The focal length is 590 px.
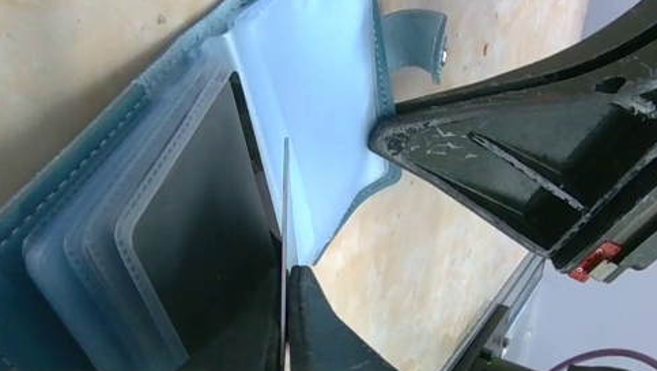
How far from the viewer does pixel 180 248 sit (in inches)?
4.83

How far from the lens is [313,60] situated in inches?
6.82

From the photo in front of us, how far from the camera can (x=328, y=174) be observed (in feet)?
0.66

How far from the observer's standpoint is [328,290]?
239 millimetres

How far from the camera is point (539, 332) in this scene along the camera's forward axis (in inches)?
31.12

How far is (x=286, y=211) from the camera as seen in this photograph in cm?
17.4

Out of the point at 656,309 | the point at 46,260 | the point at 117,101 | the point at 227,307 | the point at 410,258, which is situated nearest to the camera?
the point at 46,260

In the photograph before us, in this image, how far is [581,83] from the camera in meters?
0.20

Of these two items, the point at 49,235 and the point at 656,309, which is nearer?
the point at 49,235

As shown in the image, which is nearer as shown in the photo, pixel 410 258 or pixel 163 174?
pixel 163 174

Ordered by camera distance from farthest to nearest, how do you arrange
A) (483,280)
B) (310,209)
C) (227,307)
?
(483,280), (310,209), (227,307)

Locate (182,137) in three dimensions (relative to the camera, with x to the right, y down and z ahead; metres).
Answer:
(-0.030, -0.010, 0.120)

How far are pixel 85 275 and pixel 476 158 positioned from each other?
15.5 cm

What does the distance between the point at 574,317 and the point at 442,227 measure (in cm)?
49.3

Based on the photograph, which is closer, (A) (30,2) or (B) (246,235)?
(A) (30,2)

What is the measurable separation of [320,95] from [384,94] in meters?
0.04

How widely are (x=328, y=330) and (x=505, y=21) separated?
31.5 cm

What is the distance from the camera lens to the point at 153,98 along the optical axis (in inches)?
4.92

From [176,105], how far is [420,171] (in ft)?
0.41

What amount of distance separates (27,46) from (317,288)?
7.4 cm

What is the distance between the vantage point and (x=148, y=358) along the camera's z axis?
0.393 ft

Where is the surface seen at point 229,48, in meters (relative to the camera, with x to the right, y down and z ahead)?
(-0.024, -0.032, 0.137)

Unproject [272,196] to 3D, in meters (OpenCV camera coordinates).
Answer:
(-0.016, 0.003, 0.161)
